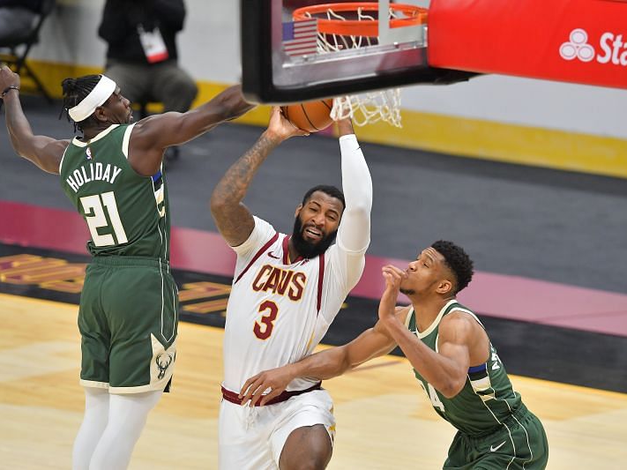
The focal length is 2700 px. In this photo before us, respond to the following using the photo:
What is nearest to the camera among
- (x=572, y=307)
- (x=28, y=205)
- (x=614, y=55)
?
(x=614, y=55)

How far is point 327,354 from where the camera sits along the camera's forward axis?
1116cm

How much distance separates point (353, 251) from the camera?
36.5 ft

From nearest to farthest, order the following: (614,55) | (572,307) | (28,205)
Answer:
(614,55) < (572,307) < (28,205)

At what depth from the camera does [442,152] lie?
2815 cm

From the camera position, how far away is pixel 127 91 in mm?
24725

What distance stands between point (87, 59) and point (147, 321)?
804 inches

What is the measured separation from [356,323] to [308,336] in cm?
689

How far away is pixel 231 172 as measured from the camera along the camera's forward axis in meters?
11.3

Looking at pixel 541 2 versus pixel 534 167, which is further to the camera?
pixel 534 167

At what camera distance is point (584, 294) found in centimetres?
1988

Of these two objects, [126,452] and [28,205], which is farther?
[28,205]

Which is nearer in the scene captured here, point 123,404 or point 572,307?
point 123,404

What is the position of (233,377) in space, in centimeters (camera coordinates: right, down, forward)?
(-34, 60, 1134)

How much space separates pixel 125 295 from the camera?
1087 cm

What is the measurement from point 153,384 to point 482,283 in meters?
9.37

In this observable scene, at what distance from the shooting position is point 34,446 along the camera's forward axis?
13.7m

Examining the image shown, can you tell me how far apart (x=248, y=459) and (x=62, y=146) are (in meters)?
1.54

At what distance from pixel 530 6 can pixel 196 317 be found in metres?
9.67

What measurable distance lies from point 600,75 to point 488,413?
2.61 metres

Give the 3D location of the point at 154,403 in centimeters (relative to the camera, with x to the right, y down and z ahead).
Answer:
(-66, 70, 1117)

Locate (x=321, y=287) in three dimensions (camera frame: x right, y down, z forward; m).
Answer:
(0.03, 0.22, 11.33)

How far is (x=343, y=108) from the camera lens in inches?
391
